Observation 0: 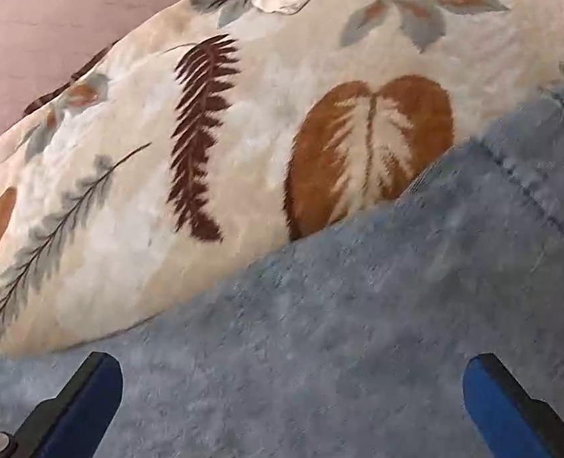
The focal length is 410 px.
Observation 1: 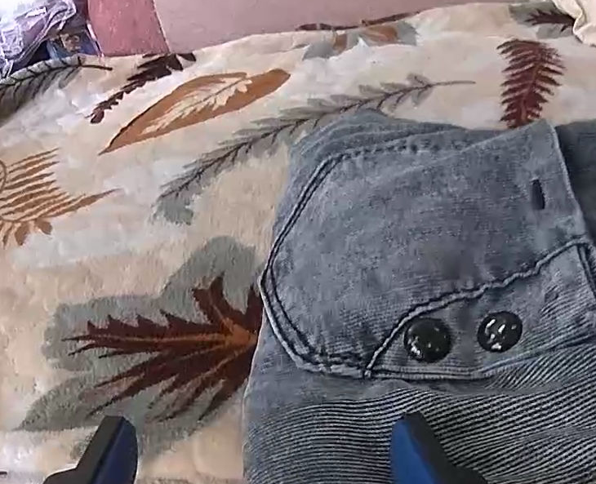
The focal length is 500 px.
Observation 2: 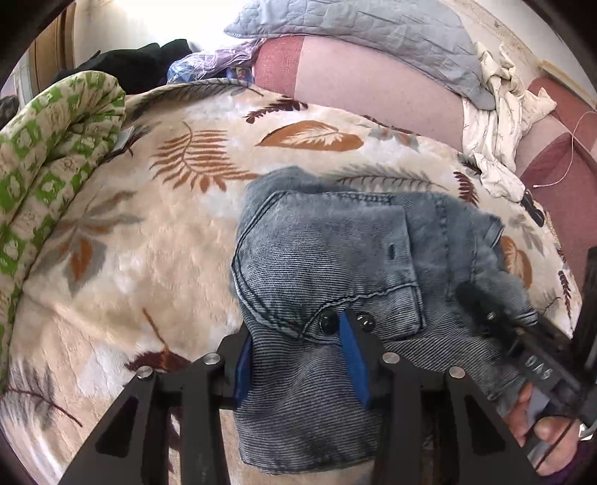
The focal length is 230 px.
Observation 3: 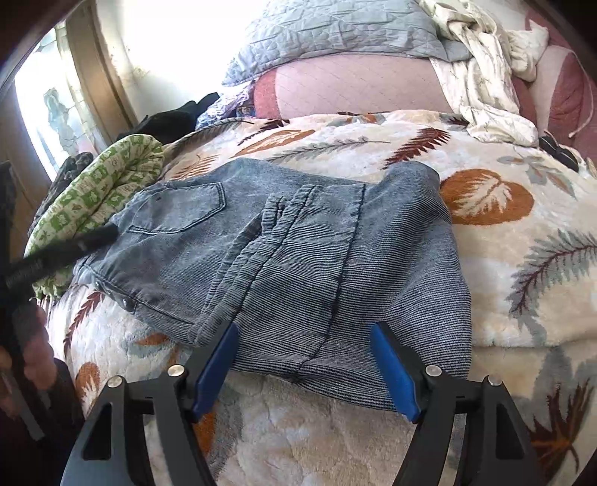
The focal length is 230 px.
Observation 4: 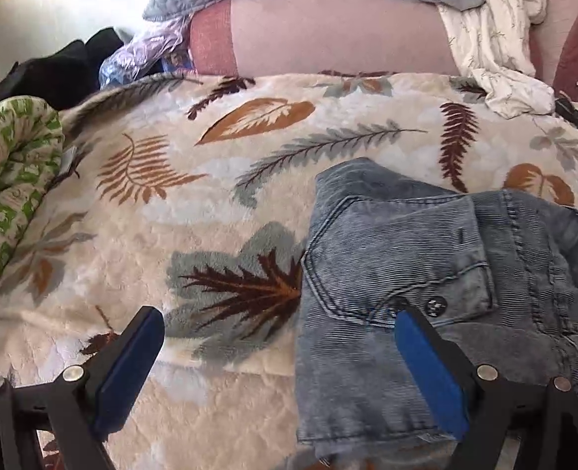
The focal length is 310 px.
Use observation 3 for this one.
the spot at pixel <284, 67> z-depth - 18 inches
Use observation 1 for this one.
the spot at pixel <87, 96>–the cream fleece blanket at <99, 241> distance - 11 inches
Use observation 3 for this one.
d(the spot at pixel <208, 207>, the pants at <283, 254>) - 5 inches
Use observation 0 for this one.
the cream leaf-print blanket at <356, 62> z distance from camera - 12 inches
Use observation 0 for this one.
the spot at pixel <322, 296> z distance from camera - 8 inches
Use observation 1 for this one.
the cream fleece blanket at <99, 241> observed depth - 11 inches
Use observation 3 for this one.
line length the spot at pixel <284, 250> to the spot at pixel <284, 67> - 23 inches
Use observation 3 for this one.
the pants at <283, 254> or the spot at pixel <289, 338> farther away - the pants at <283, 254>
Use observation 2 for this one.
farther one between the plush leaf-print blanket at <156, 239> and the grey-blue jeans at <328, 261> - the plush leaf-print blanket
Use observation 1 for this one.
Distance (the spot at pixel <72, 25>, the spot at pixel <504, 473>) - 26 inches
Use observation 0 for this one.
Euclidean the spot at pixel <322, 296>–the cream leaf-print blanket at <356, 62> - 8 inches
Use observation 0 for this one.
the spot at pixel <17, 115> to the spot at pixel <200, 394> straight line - 17 inches
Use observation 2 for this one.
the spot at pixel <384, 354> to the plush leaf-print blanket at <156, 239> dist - 7 inches
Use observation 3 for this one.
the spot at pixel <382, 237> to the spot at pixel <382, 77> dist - 20 inches
